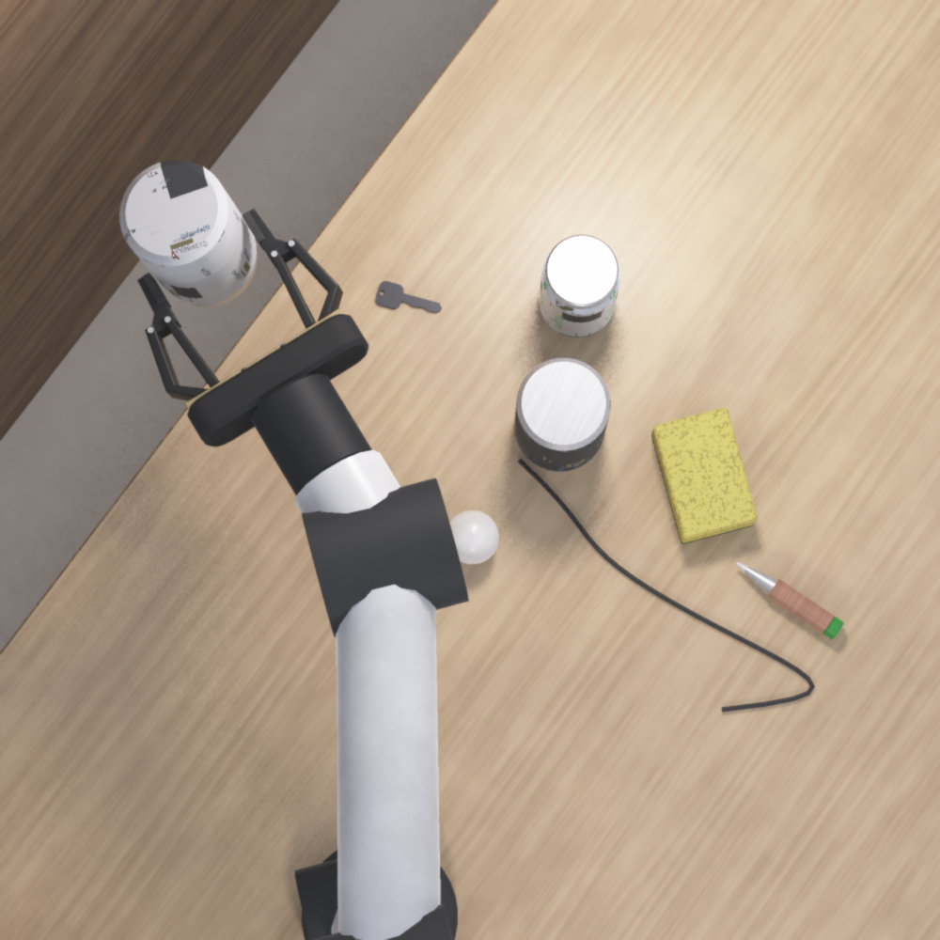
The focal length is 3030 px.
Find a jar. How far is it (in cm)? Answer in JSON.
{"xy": [188, 233], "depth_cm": 221.8}
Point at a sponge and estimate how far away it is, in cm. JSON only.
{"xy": [704, 476], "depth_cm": 244.0}
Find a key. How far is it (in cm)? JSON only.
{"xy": [399, 297], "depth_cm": 249.4}
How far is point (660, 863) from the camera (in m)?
2.424
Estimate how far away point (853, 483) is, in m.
2.473
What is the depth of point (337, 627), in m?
2.190
